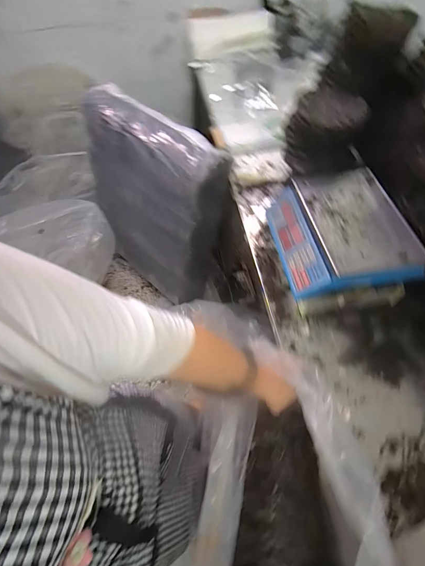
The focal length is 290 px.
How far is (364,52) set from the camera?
3.231ft

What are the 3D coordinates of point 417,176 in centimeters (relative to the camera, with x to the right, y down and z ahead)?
(51.9, -26.3, 80.0)

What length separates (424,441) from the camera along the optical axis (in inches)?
25.82

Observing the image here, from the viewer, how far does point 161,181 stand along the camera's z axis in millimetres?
1184

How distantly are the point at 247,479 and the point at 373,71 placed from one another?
1.196 metres

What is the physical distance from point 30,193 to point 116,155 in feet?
2.269

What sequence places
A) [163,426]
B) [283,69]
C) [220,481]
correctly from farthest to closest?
1. [283,69]
2. [163,426]
3. [220,481]

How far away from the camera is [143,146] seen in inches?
45.44

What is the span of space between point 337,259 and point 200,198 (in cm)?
59.0

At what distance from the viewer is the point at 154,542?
0.491 metres

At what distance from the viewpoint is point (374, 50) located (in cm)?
96.1

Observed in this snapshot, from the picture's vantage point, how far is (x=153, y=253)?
140.5cm

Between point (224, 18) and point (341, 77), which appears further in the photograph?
point (224, 18)

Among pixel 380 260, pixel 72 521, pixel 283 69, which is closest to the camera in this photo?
pixel 72 521

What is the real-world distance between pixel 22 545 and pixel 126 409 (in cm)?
29.7

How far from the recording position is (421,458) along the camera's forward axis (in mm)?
638

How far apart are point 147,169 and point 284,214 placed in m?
0.624

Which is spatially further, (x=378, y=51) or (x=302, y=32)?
(x=302, y=32)

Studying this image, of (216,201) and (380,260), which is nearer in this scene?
(380,260)

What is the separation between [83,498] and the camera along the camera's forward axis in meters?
0.216

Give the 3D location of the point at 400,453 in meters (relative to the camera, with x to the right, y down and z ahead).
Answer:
(0.423, 0.391, 0.647)

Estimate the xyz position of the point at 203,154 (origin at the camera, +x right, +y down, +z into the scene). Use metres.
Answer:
(-0.033, -0.426, 1.047)

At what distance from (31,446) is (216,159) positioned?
0.993 metres
